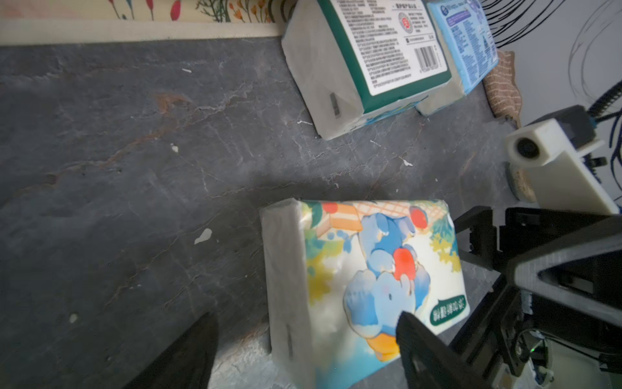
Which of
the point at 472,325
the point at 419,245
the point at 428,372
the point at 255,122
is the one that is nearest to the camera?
the point at 428,372

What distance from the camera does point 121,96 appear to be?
127mm

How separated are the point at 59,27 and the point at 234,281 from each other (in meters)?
0.161

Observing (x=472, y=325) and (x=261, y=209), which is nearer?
(x=261, y=209)

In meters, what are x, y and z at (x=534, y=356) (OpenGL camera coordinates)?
(0.336, -0.222, -0.322)

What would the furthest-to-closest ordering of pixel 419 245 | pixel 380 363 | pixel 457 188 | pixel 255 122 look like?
1. pixel 457 188
2. pixel 255 122
3. pixel 419 245
4. pixel 380 363

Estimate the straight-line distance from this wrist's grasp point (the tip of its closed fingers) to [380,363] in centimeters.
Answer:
5.3

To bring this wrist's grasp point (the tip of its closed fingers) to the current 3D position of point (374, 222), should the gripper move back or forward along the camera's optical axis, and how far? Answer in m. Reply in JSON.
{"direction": "forward", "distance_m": 0.031}

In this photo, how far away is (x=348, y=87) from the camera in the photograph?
0.488 feet

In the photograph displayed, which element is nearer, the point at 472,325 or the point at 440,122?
the point at 472,325

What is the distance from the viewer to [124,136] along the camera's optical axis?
124 millimetres

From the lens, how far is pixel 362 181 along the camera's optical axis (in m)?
0.211

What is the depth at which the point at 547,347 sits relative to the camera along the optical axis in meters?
0.337

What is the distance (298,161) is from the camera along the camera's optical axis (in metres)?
0.179

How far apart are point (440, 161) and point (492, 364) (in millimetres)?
242

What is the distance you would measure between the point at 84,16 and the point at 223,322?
0.181 meters

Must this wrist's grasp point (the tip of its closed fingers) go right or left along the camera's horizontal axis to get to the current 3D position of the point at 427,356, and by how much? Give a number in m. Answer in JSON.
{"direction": "right", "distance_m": 0.039}

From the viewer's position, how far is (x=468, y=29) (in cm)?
24.5

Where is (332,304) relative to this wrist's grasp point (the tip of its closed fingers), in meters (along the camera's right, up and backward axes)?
(0.011, 0.001, -0.011)

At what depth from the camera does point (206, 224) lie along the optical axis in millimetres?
138

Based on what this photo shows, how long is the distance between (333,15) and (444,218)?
0.500 ft

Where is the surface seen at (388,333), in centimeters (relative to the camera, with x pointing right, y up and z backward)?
(4.4, -7.0, -11.9)

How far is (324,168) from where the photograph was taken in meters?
0.191

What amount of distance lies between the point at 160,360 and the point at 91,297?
7.4 cm

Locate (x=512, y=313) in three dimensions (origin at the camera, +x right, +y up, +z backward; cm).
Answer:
(27.1, -14.5, -28.8)

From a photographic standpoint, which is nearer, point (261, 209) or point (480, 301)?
point (261, 209)

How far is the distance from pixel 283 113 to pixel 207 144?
0.219 feet
